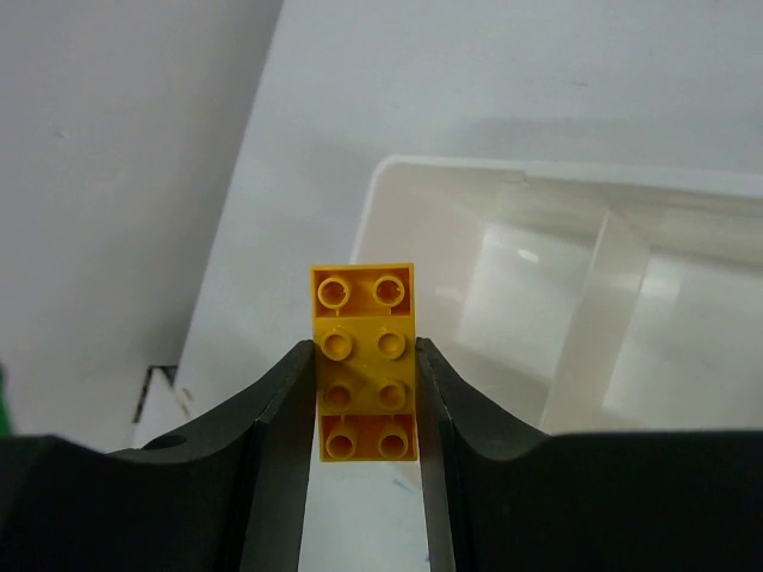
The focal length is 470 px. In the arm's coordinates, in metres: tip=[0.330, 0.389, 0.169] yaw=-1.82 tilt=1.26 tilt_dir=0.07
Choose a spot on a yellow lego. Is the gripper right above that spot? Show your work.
Yellow lego: pixel (365, 312)
Spot straight below the gripper: (367, 350)
Gap right in the image ≈ 0.007 m
Gap up in the image ≈ 0.010 m
Image right, in the arm's axes = (cos(yaw), sin(yaw)) = (cos(-1.82), sin(-1.82)) = (-0.247, -0.969)
Image up, in the arm's axes = (-sin(yaw), cos(yaw)) = (0.969, -0.247)
Move = gap right * image right + gap up * image up = 0.007 * (-0.247, -0.969) + 0.010 * (0.969, -0.247) = (0.008, -0.009) m
New position = tip + move = (0.330, 0.389) + (0.008, -0.009) = (0.338, 0.380) m
Length of the move = sqrt(0.008^2 + (-0.009)^2) = 0.012 m
Lined up (within 0.02 m)? 0.012 < 0.02, so yes
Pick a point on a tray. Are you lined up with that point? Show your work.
Tray: pixel (560, 191)
Spot straight below the gripper: (367, 350)
Gap right in the image ≈ 0.042 m
Gap up in the image ≈ 0.062 m
Image right, in the arm's axes = (cos(yaw), sin(yaw)) = (cos(-1.82), sin(-1.82)) = (-0.247, -0.969)
Image up, in the arm's axes = (-sin(yaw), cos(yaw)) = (0.969, -0.247)
Move = gap right * image right + gap up * image up = 0.042 * (-0.247, -0.969) + 0.062 * (0.969, -0.247) = (0.050, -0.056) m
New position = tip + move = (0.330, 0.389) + (0.050, -0.056) = (0.380, 0.333) m
Length of the move = sqrt(0.050^2 + (-0.056)^2) = 0.075 m
Lined up (within 0.02 m)? 0.075 >= 0.02, so no
